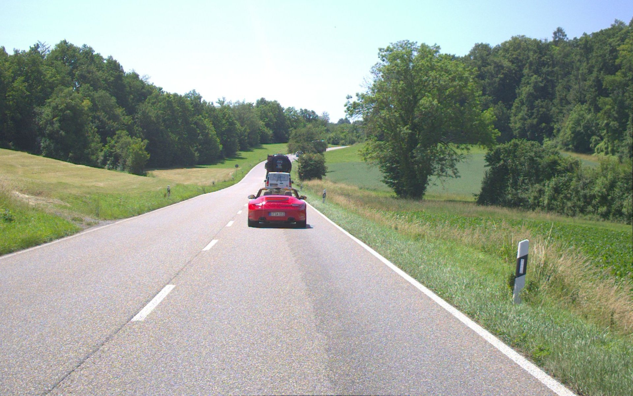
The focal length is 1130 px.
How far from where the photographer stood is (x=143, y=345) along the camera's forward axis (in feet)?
34.2

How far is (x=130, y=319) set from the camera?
12374 mm

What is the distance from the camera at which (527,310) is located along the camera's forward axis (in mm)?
12644

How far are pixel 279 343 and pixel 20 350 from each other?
2.36 metres

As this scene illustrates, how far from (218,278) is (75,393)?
9.28 meters

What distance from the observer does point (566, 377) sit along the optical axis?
8.83m

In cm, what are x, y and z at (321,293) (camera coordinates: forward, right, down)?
(1528, 10, 133)

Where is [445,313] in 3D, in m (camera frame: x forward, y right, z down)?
(13.11, 1.52, 1.38)

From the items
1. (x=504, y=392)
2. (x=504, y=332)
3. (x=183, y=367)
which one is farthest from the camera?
(x=504, y=332)

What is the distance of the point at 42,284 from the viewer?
16.0m

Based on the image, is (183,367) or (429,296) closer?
(183,367)

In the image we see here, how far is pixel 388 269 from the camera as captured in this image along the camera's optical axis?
1931 centimetres

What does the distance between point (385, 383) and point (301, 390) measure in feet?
2.49

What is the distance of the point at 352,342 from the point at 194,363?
6.48 feet

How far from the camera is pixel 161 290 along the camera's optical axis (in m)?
15.4

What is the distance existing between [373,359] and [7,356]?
3143 millimetres

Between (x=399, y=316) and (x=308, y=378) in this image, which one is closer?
(x=308, y=378)

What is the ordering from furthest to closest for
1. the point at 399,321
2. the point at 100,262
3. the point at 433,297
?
the point at 100,262 → the point at 433,297 → the point at 399,321

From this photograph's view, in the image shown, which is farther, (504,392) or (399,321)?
(399,321)

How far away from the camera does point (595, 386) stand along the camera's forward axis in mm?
8263

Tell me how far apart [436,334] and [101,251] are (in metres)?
12.8

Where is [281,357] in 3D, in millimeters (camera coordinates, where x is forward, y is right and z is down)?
(9768, -284, 1402)

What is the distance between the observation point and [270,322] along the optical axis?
12.1m
